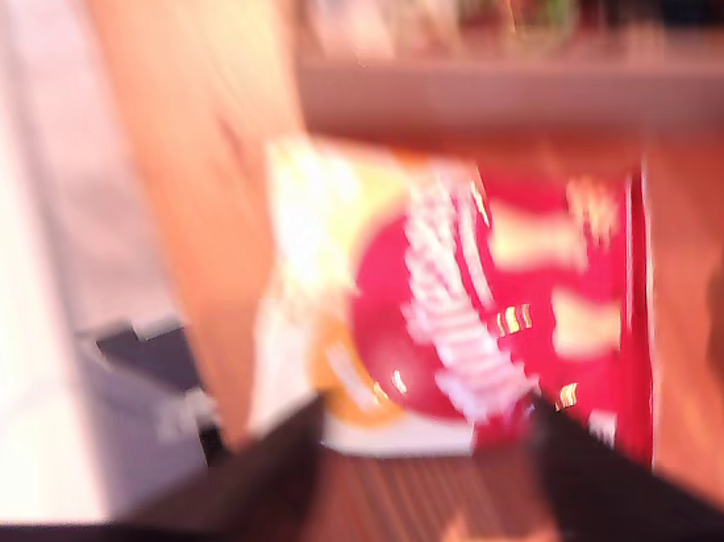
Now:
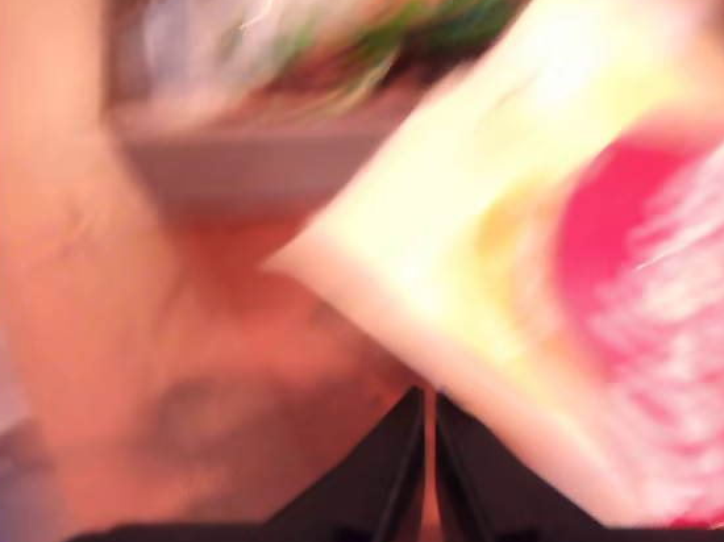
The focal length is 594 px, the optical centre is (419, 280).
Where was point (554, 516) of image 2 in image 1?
on the gripper
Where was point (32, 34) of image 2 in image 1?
out of view
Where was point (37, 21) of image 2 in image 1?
out of view
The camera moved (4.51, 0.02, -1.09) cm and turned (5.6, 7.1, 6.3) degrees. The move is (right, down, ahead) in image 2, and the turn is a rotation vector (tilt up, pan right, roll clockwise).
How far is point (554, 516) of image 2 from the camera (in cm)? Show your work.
Match in image 1: it moves with the camera, so can't triangulate
Estimated depth ≈ 8.0 cm
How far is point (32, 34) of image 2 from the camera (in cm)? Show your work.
Match in image 1: out of view, so can't triangulate
Estimated depth ≈ 32.0 cm
